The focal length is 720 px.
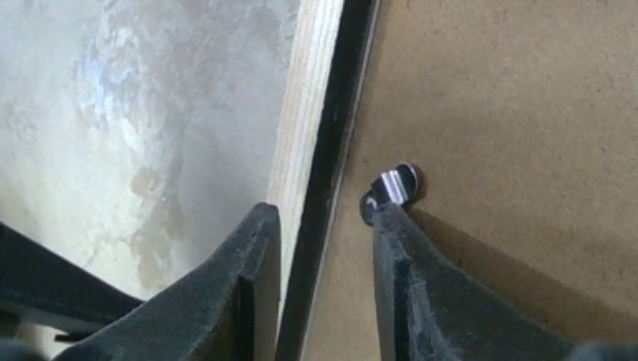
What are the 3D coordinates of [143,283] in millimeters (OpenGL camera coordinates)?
(-73, -43, -303)

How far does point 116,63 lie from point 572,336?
22.6 centimetres

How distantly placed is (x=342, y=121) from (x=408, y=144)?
0.018 meters

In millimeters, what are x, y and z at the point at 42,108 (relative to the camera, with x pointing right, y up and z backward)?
(-149, 39, -388)

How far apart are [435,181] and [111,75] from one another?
197mm

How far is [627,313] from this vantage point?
0.375 ft

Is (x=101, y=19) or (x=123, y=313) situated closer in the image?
(x=123, y=313)

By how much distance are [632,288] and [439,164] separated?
43mm

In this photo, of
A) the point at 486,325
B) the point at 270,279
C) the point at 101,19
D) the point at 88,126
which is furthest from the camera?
the point at 88,126

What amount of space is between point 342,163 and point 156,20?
0.127m

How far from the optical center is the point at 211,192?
0.242 metres

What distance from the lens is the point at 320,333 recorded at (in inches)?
7.29

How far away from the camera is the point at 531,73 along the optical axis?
0.397 feet

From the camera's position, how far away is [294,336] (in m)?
0.189

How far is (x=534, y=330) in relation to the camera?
8.4cm

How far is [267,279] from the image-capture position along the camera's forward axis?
11.6 centimetres

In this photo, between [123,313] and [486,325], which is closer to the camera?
[486,325]

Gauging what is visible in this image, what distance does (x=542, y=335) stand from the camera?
0.082 m

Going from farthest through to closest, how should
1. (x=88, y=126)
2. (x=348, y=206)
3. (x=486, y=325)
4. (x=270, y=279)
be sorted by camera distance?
(x=88, y=126) → (x=348, y=206) → (x=270, y=279) → (x=486, y=325)

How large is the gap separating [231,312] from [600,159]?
2.51 inches

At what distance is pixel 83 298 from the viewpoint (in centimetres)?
18.2

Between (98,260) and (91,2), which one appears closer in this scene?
(91,2)

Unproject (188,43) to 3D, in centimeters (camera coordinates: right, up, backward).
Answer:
(-4.4, 4.6, -24.1)
